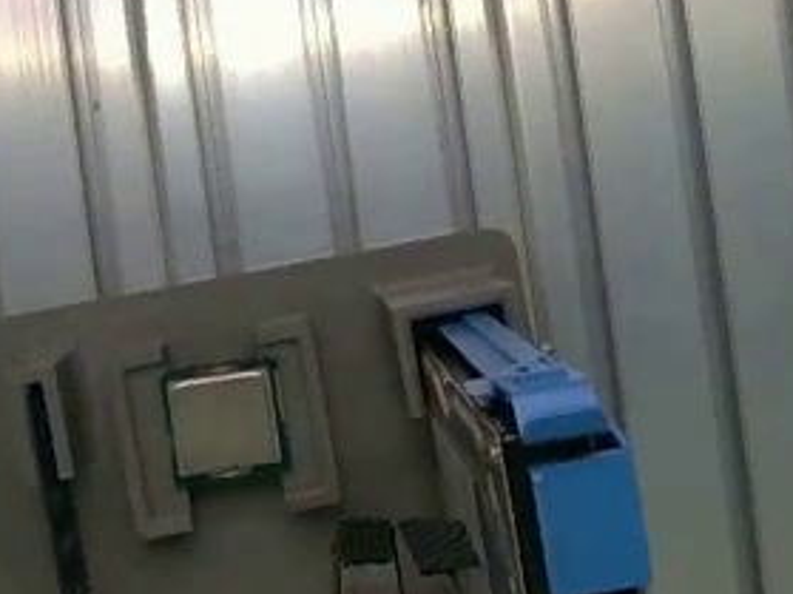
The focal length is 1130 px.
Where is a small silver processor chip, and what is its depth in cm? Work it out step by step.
Location: (223, 422)
Endpoints: (217, 371), (231, 475)
Apparent span = √((231 − 217)² + (475 − 371)²) = 105 px
Real span ≈ 3.3 cm
Distance = focal length × real span ÷ apparent span = 1130 × 3.3 ÷ 105 = 35.5 cm
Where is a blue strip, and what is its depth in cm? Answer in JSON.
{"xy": [515, 393], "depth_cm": 22.3}
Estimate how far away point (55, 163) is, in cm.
37.4
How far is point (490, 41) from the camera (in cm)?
38.2
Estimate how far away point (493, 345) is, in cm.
28.2
